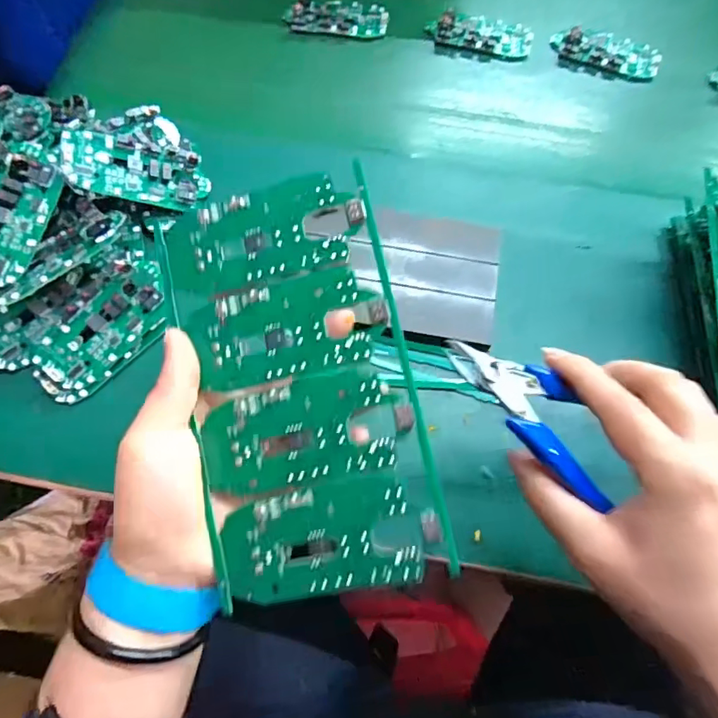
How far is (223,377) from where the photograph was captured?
23.9 centimetres

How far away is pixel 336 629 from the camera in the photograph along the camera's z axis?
481 millimetres

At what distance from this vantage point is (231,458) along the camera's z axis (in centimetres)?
23.4

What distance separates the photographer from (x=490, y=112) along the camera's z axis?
44.0cm

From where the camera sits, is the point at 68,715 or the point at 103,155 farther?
the point at 103,155

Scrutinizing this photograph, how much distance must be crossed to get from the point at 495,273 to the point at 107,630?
31.1cm

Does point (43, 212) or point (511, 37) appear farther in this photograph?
point (511, 37)

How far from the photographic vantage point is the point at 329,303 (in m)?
0.23

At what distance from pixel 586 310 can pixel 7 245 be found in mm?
393

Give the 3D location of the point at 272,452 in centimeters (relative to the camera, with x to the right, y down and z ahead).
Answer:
(-4.0, 4.3, 23.2)

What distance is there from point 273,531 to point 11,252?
252mm

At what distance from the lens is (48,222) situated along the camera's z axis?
337 millimetres

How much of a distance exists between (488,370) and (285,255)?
11.0cm

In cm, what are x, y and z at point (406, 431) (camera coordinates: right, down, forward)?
(2.1, 3.2, 22.2)

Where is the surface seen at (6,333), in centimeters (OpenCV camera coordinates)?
(-23.2, -1.7, 33.2)

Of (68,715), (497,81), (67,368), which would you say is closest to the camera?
(68,715)

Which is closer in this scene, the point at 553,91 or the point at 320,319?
the point at 320,319

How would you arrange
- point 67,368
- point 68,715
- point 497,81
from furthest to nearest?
1. point 497,81
2. point 67,368
3. point 68,715

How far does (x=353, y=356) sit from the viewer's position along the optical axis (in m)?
0.23

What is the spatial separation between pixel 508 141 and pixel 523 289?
0.14 metres

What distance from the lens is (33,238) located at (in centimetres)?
32.7

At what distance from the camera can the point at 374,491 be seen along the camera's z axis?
223mm

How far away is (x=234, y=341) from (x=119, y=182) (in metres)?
0.19
